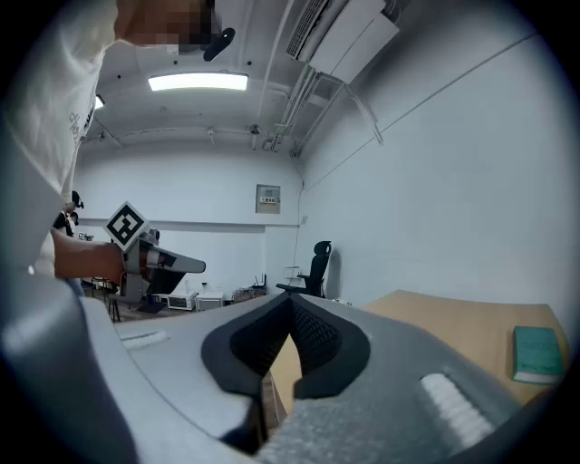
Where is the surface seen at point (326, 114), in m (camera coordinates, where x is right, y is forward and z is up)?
(0.518, 1.613, 1.658)

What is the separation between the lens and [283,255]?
2341mm

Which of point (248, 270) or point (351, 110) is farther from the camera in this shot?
point (248, 270)

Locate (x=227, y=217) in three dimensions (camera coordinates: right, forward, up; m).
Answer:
(-1.020, 2.082, 0.199)

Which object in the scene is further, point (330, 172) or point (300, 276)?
point (300, 276)

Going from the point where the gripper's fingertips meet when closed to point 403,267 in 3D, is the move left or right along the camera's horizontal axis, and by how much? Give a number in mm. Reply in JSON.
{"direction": "right", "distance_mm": 832}

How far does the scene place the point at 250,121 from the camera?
1.854 metres

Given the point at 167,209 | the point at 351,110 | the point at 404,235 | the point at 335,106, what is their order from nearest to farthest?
the point at 404,235, the point at 351,110, the point at 335,106, the point at 167,209

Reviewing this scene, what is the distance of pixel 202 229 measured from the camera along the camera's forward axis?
199.3cm

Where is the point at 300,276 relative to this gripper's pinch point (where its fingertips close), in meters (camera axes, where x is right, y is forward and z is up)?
(0.148, 1.837, -0.639)

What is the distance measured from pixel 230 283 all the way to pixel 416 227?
245.3 centimetres

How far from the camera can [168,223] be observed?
5.933ft

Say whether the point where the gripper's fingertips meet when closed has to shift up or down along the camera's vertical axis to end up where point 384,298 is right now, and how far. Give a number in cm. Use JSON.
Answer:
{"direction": "down", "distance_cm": 37.7}

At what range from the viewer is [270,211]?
231.9cm

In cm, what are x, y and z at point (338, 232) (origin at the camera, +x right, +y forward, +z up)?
(56.6, 158.2, -3.6)

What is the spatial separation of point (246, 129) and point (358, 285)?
2642 mm

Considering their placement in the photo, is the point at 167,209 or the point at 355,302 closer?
the point at 355,302

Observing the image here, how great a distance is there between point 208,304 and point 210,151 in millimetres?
2516

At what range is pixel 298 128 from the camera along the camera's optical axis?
80.23 inches

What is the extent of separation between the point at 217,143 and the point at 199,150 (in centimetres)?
33.4

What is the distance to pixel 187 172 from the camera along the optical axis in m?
1.898

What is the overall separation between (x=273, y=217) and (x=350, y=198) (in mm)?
1326

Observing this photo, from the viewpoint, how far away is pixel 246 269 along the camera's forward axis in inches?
85.58

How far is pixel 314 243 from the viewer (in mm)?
2110

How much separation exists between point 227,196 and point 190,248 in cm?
104.1

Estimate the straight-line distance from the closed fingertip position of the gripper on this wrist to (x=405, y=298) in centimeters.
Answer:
96.2

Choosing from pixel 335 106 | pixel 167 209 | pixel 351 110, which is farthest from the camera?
pixel 167 209
